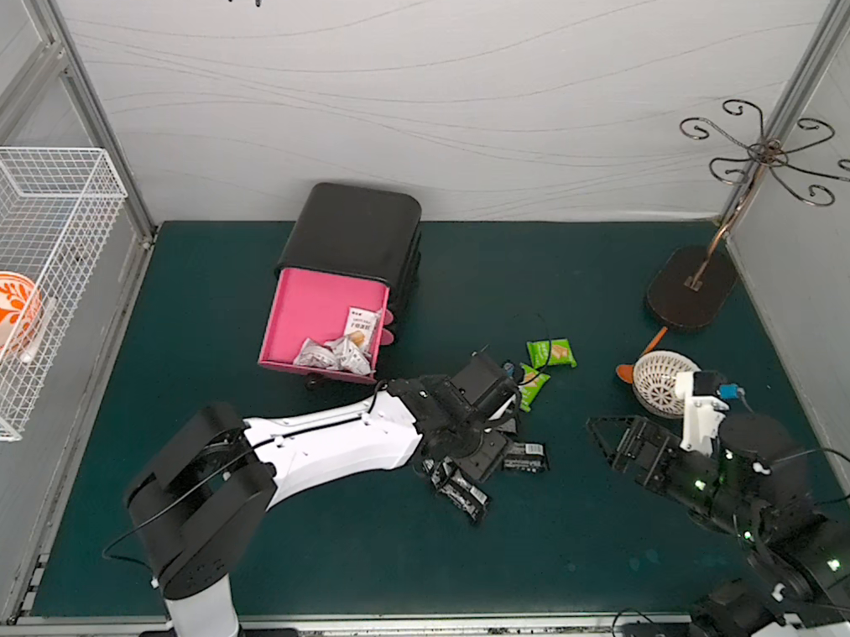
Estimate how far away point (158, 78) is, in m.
1.014
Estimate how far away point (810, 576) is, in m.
0.506
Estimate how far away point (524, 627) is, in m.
0.787
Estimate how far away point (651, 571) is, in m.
0.830
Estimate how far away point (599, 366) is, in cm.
102.2
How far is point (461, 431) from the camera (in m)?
0.695
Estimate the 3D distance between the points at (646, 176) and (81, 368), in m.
1.115
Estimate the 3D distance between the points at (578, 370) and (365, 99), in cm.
58.2
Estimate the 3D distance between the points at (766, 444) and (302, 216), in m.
0.744
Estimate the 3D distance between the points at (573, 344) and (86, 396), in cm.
84.0
